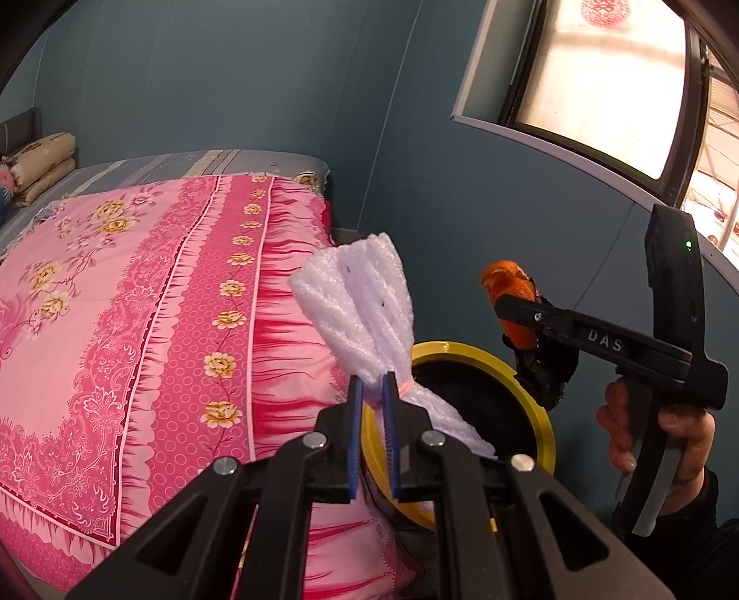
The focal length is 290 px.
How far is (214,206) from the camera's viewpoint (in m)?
0.710

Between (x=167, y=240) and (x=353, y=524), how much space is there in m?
0.654

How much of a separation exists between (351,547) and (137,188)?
1.133m

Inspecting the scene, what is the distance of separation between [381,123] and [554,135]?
1.126 metres

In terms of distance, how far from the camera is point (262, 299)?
1.603 feet

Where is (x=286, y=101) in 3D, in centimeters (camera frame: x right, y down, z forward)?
(-45.2, -109.7, 126.4)

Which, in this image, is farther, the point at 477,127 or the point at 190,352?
the point at 477,127

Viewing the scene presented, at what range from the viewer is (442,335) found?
803mm

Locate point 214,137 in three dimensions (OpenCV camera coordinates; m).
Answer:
(-0.889, -0.947, 1.293)

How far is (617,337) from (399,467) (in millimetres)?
125

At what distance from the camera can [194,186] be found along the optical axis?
0.758 m

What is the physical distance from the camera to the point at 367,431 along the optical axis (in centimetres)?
27.6

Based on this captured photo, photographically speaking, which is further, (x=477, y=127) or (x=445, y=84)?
(x=445, y=84)

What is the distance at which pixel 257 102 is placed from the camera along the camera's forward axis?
123.1cm

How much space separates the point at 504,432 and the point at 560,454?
137 mm

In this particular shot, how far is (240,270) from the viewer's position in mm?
535

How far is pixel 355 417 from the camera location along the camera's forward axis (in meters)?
0.090

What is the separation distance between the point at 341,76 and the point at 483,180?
1.173 meters

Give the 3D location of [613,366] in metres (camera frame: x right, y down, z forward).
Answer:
(0.361, 0.093, 0.303)

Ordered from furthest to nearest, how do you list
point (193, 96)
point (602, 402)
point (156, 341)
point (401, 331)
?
1. point (193, 96)
2. point (156, 341)
3. point (602, 402)
4. point (401, 331)

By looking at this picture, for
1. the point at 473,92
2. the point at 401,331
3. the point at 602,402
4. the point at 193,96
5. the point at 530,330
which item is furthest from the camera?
the point at 193,96

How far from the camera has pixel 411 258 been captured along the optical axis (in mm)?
1046

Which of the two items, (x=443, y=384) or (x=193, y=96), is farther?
(x=193, y=96)
